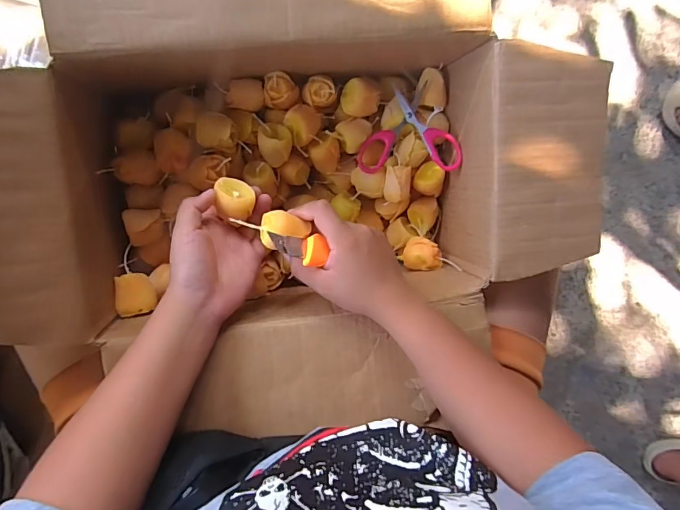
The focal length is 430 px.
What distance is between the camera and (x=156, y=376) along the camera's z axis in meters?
0.328

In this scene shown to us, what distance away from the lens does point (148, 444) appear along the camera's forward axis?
0.318 meters

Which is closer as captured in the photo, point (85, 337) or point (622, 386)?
point (85, 337)

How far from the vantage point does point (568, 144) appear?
1.358ft

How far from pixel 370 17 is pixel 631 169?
975 millimetres

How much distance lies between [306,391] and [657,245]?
3.506ft

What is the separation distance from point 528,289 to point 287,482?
0.342 m

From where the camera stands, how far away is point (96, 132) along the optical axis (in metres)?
0.404

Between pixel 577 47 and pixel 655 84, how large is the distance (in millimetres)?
219

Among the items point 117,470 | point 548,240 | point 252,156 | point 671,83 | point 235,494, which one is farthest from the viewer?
point 671,83

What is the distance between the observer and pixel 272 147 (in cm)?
45.1

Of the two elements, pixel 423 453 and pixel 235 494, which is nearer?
pixel 235 494

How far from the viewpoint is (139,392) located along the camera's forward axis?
31.8 centimetres

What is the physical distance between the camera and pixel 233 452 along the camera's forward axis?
35.9cm

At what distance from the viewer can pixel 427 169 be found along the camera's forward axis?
1.638ft

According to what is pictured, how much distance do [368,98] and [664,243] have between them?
989mm

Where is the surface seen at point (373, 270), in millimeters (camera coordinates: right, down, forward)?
(29, 13, 375)

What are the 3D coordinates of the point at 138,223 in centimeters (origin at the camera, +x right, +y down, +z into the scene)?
(-21.0, -3.3, 43.6)

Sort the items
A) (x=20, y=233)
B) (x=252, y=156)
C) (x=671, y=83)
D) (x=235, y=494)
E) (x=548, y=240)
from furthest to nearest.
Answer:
(x=671, y=83), (x=252, y=156), (x=548, y=240), (x=20, y=233), (x=235, y=494)

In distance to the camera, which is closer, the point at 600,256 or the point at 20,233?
the point at 20,233

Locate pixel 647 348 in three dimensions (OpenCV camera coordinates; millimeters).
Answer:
(756, 231, 1073)

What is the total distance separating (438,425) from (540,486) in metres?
0.103

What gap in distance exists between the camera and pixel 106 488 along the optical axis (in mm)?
290
